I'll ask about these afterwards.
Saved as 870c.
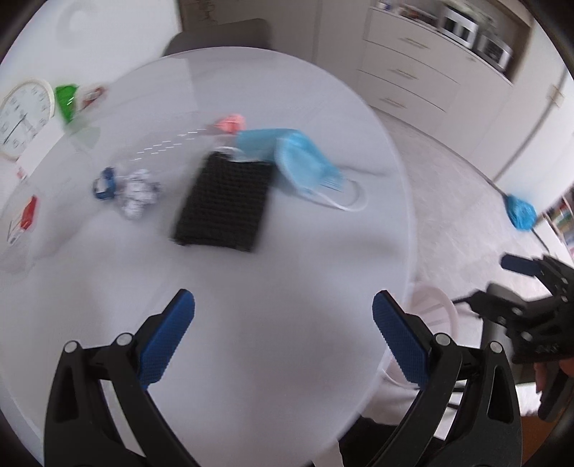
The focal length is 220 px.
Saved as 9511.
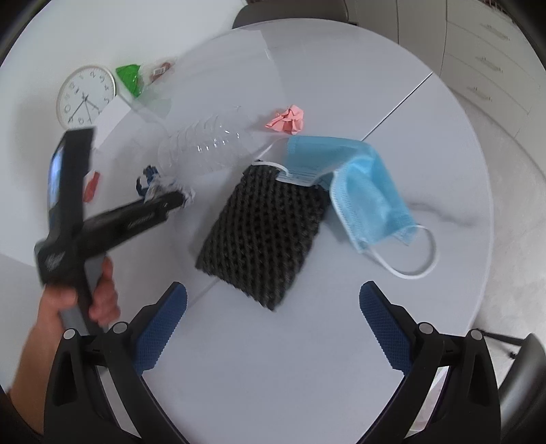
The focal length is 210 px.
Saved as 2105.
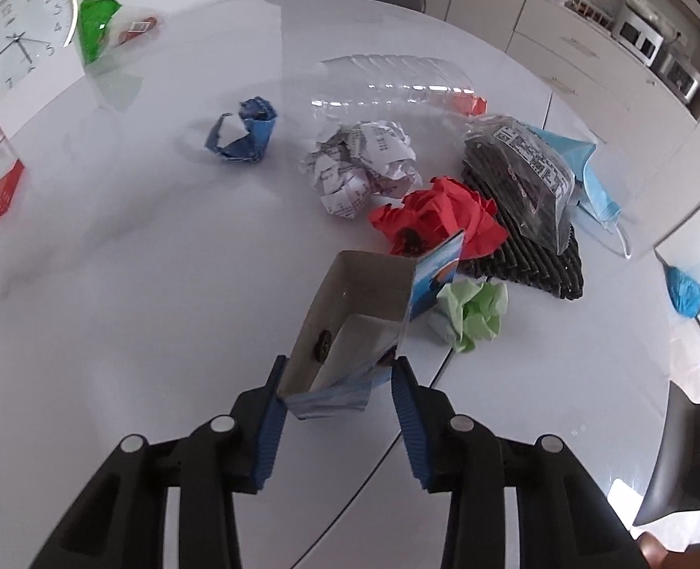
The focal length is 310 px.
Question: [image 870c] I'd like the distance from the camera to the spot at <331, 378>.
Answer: 0.179 m.

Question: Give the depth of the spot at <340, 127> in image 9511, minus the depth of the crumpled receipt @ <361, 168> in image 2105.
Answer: 0.073 m.

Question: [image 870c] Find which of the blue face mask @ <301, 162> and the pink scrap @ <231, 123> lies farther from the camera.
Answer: The pink scrap.

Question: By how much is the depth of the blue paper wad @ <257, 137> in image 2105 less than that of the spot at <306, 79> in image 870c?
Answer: 0.229 m.

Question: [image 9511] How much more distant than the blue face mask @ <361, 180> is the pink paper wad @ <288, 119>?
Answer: 0.067 m.

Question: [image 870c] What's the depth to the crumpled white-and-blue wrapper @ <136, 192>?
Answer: 0.219 m.

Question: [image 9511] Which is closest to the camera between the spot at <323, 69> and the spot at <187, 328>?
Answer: The spot at <187, 328>.

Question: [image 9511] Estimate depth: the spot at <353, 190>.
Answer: 0.159 m.

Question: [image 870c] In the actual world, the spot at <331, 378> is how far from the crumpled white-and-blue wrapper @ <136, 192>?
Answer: 0.295 m.

